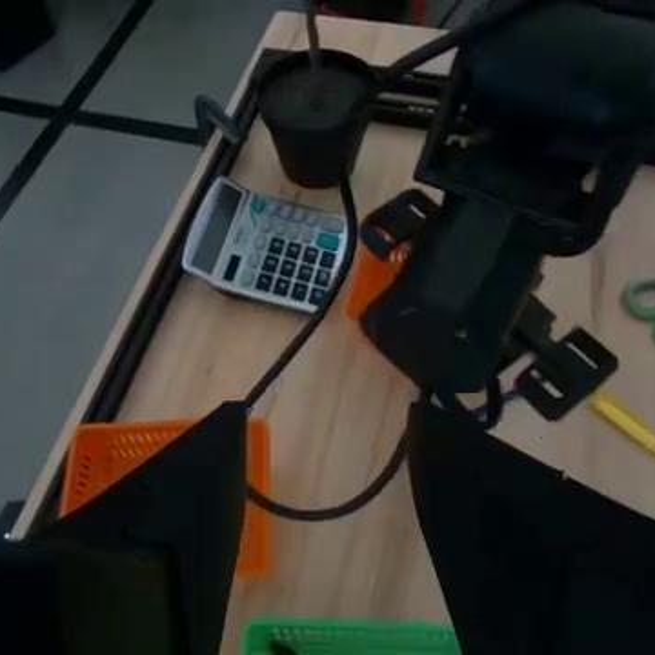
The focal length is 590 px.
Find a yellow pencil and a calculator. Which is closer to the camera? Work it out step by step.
Yellow pencil: at (610, 410), depth ≈ 48.4 cm
Calculator: at (266, 242), depth ≈ 57.5 cm
Comparison: 48.4 < 57.5
Answer: yellow pencil
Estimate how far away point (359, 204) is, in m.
0.624
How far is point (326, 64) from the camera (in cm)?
60.5
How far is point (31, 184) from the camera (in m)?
1.793
